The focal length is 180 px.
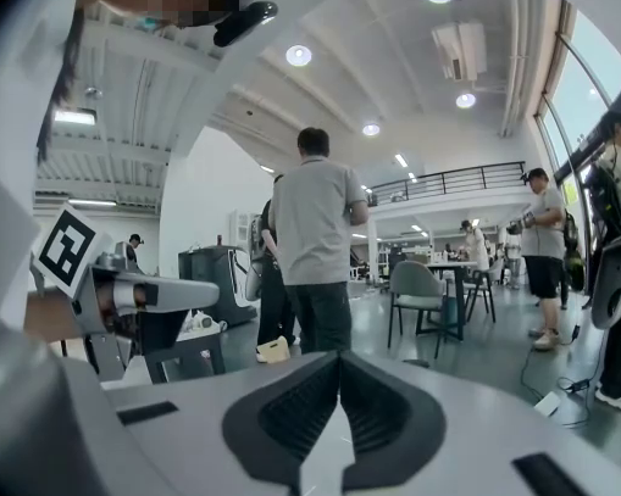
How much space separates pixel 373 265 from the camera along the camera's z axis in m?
6.094

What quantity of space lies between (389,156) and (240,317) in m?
7.149

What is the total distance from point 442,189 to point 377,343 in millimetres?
5732

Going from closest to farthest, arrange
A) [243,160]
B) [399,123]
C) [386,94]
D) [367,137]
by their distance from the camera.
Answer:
[243,160] → [386,94] → [399,123] → [367,137]

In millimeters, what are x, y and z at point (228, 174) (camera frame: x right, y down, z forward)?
(-1693, -1487, 3601)

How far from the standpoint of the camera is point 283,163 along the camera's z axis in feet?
27.503

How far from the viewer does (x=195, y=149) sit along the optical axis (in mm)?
3032

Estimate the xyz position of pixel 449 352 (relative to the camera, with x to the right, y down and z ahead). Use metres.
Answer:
(1.165, 0.908, 1.148)

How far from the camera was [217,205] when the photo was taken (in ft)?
11.144

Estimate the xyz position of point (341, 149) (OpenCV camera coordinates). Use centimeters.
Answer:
(122.1, -436.4, 751.1)

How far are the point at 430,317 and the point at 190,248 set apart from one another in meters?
3.238

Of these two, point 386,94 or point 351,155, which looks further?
point 351,155

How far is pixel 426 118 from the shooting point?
16.557 ft

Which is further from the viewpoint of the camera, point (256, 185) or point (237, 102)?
point (237, 102)

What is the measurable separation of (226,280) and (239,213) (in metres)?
1.765

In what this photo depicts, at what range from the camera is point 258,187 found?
13.475 ft

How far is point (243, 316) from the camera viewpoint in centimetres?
241.8

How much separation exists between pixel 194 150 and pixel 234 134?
457.9 cm

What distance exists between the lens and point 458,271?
144.9 centimetres

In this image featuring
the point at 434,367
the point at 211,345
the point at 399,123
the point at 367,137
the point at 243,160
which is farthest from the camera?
the point at 367,137

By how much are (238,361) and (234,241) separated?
2.485 meters

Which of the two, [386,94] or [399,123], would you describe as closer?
[386,94]

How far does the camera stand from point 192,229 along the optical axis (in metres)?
2.816
